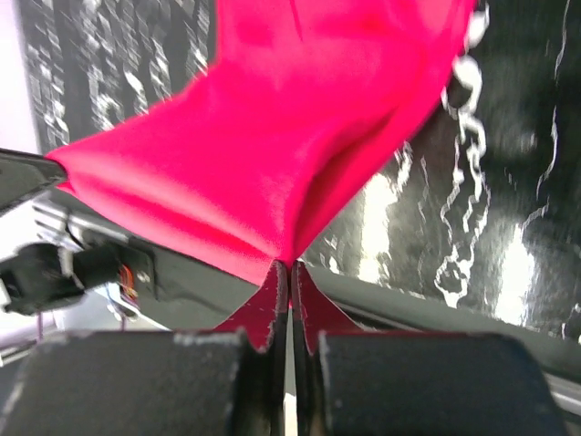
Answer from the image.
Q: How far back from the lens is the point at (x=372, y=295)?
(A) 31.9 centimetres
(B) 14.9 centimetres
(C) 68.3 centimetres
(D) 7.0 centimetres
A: A
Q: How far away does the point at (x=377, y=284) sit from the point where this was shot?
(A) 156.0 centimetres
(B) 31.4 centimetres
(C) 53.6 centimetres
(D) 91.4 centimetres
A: B
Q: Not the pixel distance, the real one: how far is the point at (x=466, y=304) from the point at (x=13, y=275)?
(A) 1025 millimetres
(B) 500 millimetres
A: B
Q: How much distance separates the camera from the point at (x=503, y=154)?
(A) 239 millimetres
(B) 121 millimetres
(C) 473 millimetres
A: A
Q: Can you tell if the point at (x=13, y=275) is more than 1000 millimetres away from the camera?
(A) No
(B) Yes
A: A
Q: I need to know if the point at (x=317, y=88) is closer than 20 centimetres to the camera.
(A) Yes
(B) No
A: B
